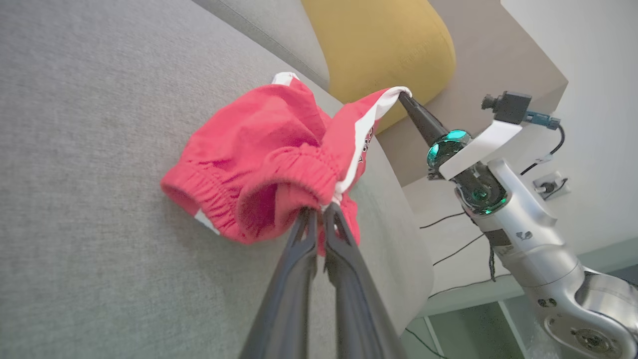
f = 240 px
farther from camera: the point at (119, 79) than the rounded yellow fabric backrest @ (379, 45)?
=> no
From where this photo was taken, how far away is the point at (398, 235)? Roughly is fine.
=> About 498 mm.
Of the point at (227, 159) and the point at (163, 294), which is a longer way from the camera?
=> Looks like the point at (227, 159).
